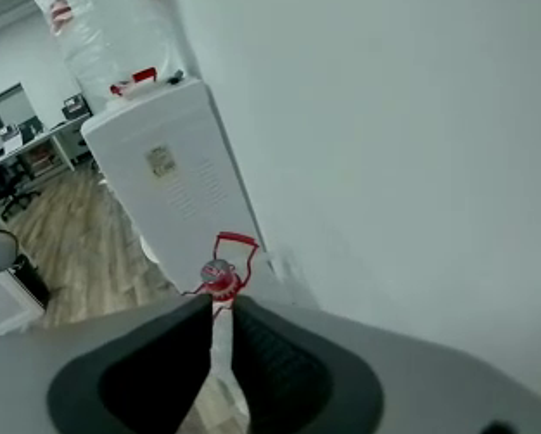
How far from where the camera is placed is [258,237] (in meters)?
0.77

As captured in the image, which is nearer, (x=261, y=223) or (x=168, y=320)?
(x=168, y=320)

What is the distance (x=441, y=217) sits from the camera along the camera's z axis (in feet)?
0.77

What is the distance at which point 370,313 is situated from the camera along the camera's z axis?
17.65 inches

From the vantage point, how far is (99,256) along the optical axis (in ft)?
5.04

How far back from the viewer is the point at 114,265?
143.6 centimetres

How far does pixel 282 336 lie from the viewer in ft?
0.26

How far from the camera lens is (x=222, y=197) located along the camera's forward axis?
2.118ft

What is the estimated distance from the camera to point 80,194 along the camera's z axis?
246.4cm

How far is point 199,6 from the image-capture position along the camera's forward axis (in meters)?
0.34

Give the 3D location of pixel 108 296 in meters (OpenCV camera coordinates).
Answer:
(-0.859, 0.466, 1.248)

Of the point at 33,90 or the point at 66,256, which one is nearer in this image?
the point at 66,256

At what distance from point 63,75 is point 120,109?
12.754ft

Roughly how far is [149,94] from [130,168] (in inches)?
6.55

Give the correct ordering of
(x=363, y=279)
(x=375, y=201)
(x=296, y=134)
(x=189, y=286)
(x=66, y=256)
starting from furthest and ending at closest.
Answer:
1. (x=66, y=256)
2. (x=189, y=286)
3. (x=363, y=279)
4. (x=296, y=134)
5. (x=375, y=201)

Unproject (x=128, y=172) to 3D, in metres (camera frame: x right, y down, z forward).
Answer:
(-0.297, -0.089, 0.490)

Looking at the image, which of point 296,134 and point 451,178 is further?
point 296,134

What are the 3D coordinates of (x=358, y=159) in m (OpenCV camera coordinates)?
(0.099, -0.061, 0.286)

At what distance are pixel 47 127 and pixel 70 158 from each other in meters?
0.60

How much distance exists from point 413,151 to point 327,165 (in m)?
0.13

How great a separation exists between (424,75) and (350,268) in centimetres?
32.5

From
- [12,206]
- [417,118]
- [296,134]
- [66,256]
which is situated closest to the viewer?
[417,118]

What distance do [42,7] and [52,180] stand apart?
418.4 centimetres
